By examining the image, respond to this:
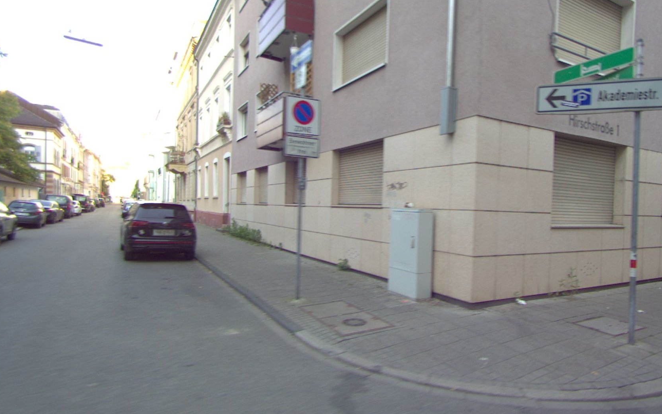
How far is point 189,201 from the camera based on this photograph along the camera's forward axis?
3111 centimetres

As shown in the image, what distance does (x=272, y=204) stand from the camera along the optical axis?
43.8ft

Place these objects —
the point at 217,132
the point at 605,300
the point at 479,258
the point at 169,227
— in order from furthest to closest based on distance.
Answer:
the point at 217,132 → the point at 169,227 → the point at 605,300 → the point at 479,258

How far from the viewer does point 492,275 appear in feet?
19.3

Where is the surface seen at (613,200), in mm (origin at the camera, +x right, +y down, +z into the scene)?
(5829, -133, 7730)

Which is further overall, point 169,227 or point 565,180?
point 169,227

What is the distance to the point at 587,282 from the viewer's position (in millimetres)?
7095

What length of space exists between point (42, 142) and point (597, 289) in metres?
57.7

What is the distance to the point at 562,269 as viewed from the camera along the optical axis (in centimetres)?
669

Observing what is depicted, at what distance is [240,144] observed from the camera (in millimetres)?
16993

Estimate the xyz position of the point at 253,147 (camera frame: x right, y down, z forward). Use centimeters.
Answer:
(-297, -220, 1527)

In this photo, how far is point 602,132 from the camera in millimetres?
7219

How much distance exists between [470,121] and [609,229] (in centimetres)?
419

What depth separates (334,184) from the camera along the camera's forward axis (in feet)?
31.9

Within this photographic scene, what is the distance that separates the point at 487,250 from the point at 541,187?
1.57 metres

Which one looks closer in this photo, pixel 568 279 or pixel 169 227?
pixel 568 279

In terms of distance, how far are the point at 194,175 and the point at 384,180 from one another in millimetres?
23727

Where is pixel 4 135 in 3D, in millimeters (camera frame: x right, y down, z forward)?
(-25441, -5361, 31964)

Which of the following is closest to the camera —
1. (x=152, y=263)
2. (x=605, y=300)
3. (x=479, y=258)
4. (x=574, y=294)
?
(x=479, y=258)

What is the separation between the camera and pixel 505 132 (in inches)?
234

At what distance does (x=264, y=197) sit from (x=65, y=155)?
60181 millimetres

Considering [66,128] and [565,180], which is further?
[66,128]

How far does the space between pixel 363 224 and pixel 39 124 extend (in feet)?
177
